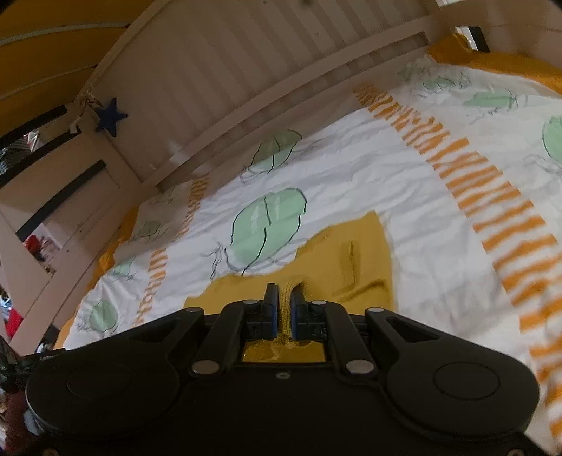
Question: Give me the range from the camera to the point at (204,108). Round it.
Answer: Looks like 46 inches.

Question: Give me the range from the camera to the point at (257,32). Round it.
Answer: Looks like 37 inches.

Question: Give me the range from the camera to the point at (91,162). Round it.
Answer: Looks like 45 inches.

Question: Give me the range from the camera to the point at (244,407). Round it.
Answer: Looks like 2 inches.

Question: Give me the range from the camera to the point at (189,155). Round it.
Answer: Looks like 51 inches.

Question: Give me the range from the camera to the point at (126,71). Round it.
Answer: Looks like 41 inches.

